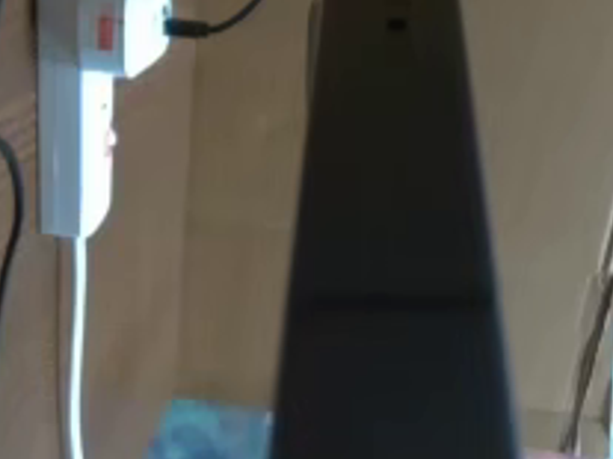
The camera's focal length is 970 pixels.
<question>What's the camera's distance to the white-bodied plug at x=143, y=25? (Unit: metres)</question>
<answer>0.510 metres.</answer>
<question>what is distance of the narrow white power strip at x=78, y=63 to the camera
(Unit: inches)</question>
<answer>20.4 inches.</answer>
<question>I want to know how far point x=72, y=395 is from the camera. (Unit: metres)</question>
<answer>0.642 metres.</answer>
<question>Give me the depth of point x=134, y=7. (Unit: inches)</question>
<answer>19.7 inches.</answer>
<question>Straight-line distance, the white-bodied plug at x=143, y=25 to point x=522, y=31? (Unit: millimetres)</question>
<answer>492 millimetres.</answer>
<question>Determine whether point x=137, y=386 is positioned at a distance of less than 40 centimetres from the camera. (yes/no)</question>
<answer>No.</answer>
